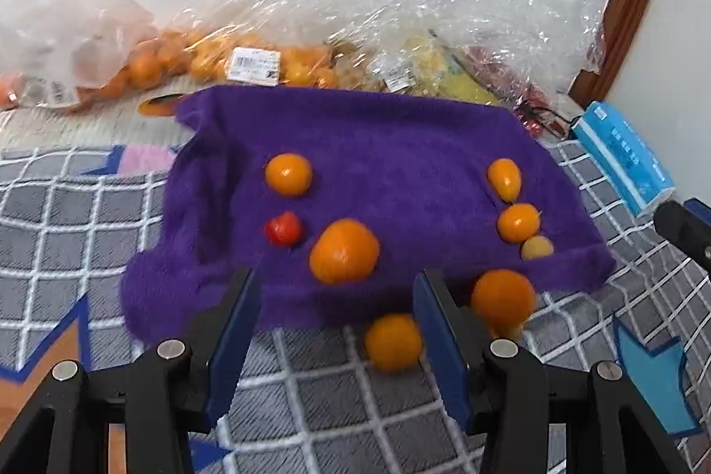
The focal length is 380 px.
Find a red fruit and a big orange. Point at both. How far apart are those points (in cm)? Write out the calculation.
Red fruit: pixel (283, 230), depth: about 23.6 cm
Big orange: pixel (344, 252), depth: about 21.1 cm
Gap in the image plane: about 3.9 cm
Depth gap = 23.6 - 21.1 = 2.5 cm
Distance = sqrt(gap in the image plane^2 + depth gap^2) = sqrt(3.9^2 + 2.5^2) = 4.6 cm
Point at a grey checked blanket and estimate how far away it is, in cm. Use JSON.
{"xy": [348, 455], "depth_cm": 15.6}
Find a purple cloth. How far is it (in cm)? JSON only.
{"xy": [402, 167], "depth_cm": 33.2}
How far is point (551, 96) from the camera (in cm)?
47.0
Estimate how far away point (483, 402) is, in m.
0.063
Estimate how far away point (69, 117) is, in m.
0.303
